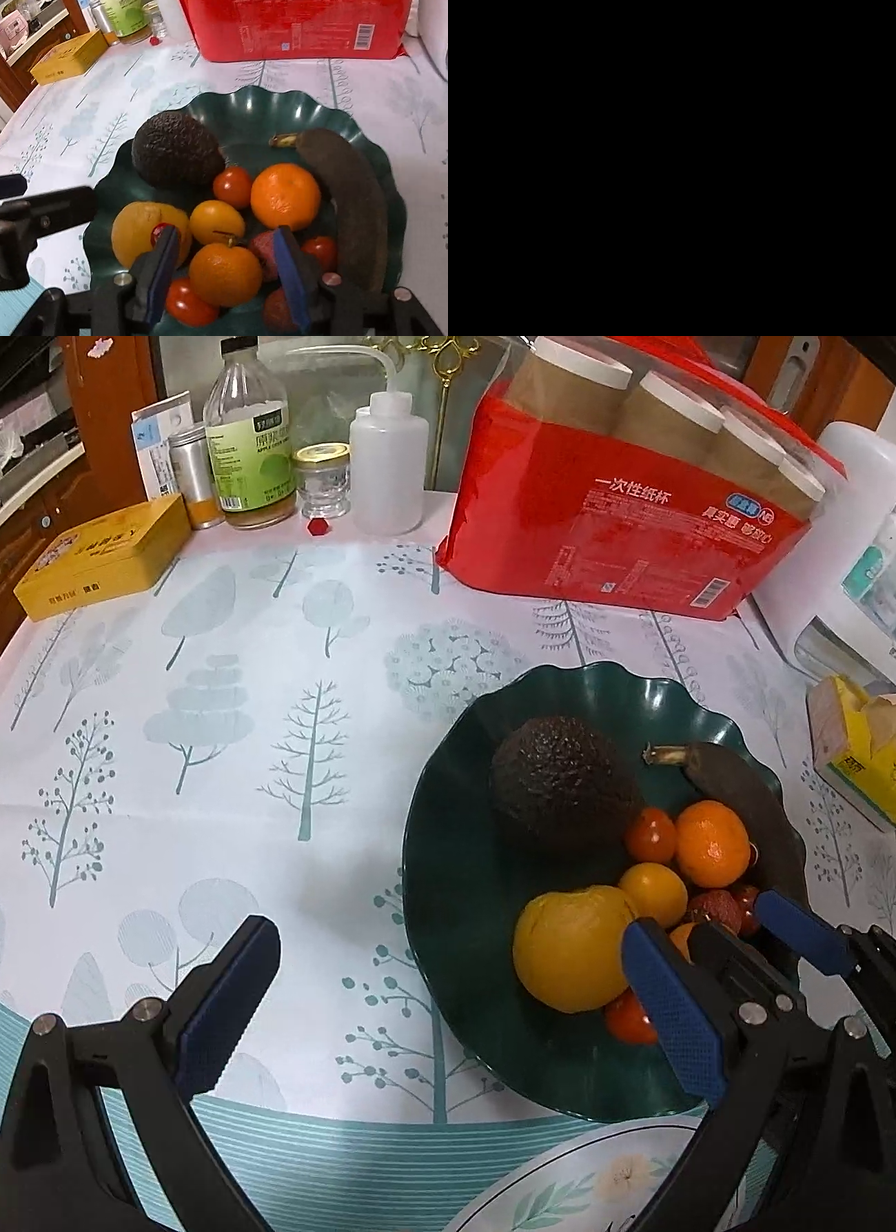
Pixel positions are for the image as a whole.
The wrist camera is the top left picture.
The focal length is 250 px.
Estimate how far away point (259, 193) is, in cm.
15.6
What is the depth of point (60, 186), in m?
0.24
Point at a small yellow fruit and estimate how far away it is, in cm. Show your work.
Pixel: (217, 222)
Endpoints: (189, 222), (244, 222)
Apparent size = 244 - 189 = 55 px
Actual size ≈ 3.5 cm
Depth = focal length · actual size / apparent size = 250 · 3.5 / 55 = 15.9 cm
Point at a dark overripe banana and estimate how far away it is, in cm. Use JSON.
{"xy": [352, 203], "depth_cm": 13.6}
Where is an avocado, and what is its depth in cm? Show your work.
Pixel: (176, 154)
Endpoints: (131, 150), (219, 146)
Apparent size = √((219 - 131)² + (150 - 146)²) = 88 px
Actual size ≈ 6.4 cm
Depth = focal length · actual size / apparent size = 250 · 6.4 / 88 = 18.2 cm
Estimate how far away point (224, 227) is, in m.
0.15
